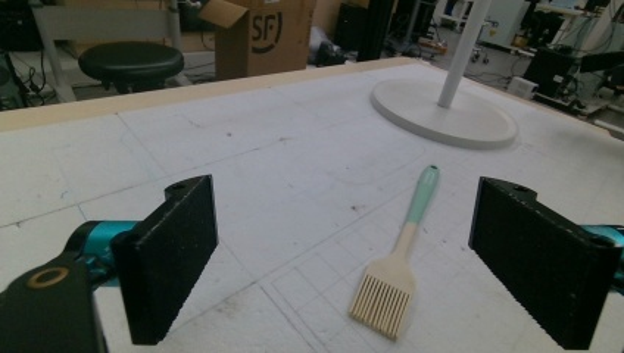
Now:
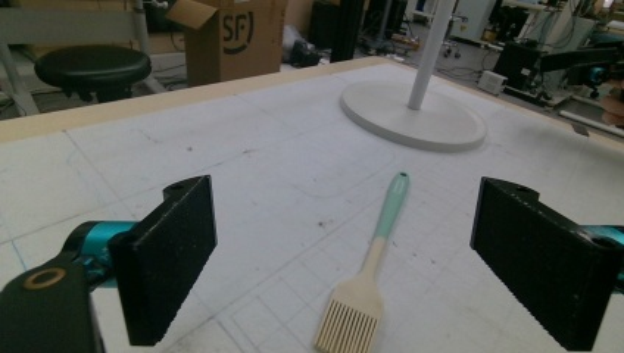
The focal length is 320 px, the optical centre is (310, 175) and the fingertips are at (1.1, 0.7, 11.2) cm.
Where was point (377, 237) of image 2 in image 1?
[408, 223]
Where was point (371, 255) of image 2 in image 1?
[402, 238]
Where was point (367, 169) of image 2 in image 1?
[398, 161]
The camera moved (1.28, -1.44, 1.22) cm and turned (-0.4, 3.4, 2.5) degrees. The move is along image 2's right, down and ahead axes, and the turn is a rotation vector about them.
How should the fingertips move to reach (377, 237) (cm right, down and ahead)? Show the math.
Match in image 1: (408, 223)
Lens distortion: small
With the camera's turn undone = (408, 223) rotated by (0.4, -3.4, -2.5) degrees = (389, 216)
Shift in y = 216 − 237 = -21 px
Pixels from centre = 216 − 175 = 41 px
Depth = (focal length × move down − pixels from centre × move ahead) ÷ shift = (320 × (-1.44) − 41 × 1.22) ÷ (-21) = (-460.8 − 50.02) ÷ (-21) = -510.82 ÷ (-21) = 24.3 cm
Right of the camera = (x − centre x) × depth ÷ focal length = (377 − 310) × 24.3 ÷ 320 = 5.1 cm
Down from the camera = (y − centre y) × depth ÷ focal length = (237 − 175) × 24.3 ÷ 320 = 4.7 cm
Offset = (right, down, depth) − fingertips = (5.1, 4.7, 24.3) − (1.1, 0.7, 11.2) = (4.0, 4.0, 13.1) cm
Is that point where the fingertips would close? no
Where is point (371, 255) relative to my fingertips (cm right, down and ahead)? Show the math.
Match in image 1: (402, 238)
Lens distortion: small
With the camera's turn undone = (402, 238) rotated by (0.4, -3.4, -2.5) degrees = (384, 231)
Shift in y = 231 − 255 = -24 px
Pixels from centre = 231 − 175 = 56 px
Depth = (focal length × move down − pixels from centre × move ahead) ÷ shift = (320 × (-1.44) − 56 × 1.22) ÷ (-24) = (-460.8 − 68.32) ÷ (-24) = -529.12 ÷ (-24) = 22.0 cm
Right of the camera = (x − centre x) × depth ÷ focal length = (371 − 310) × 22.0 ÷ 320 = 4.2 cm
Down from the camera = (y − centre y) × depth ÷ focal length = (255 − 175) × 22.0 ÷ 320 = 5.5 cm
Offset = (right, down, depth) − fingertips = (4.2, 5.5, 22.0) − (1.1, 0.7, 11.2) = (3.1, 4.8, 10.8) cm
Is that point where the fingertips would close? no
